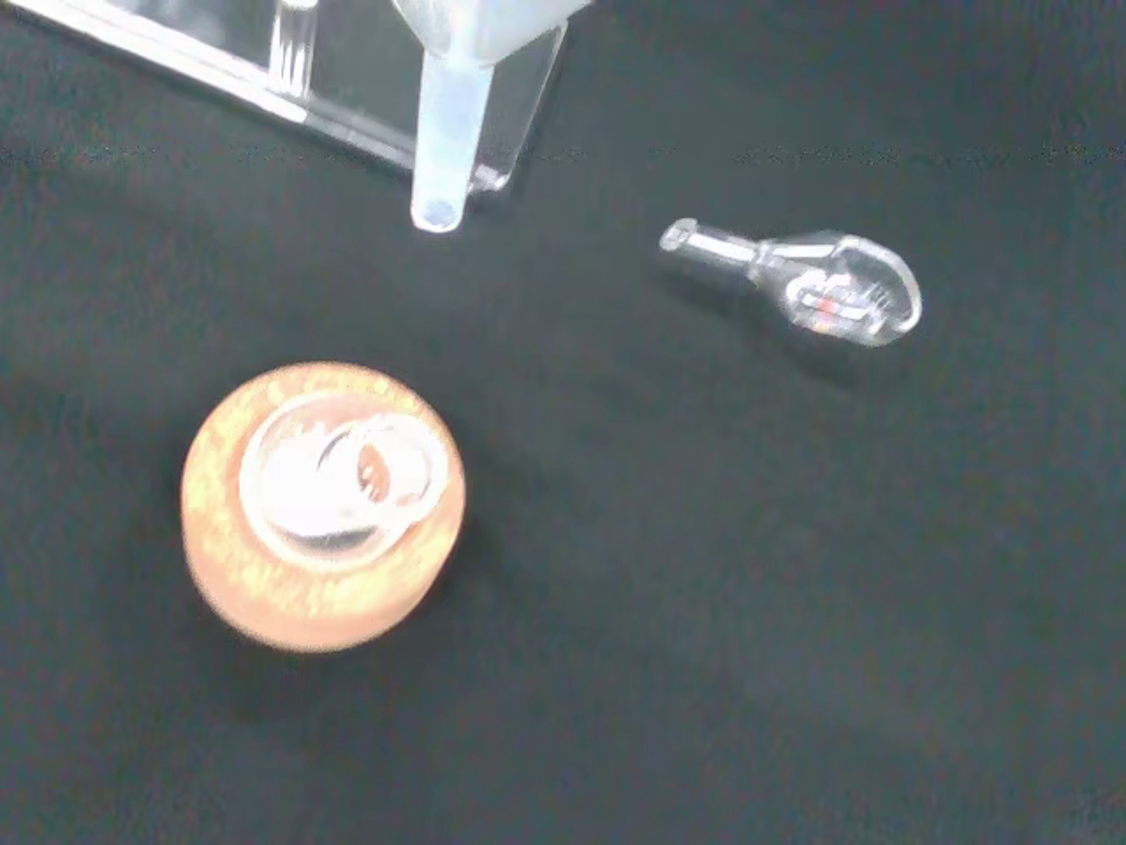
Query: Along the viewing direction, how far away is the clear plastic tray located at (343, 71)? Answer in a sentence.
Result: From where the picture was taken, the clear plastic tray located at (343, 71) is about 16.2in away.
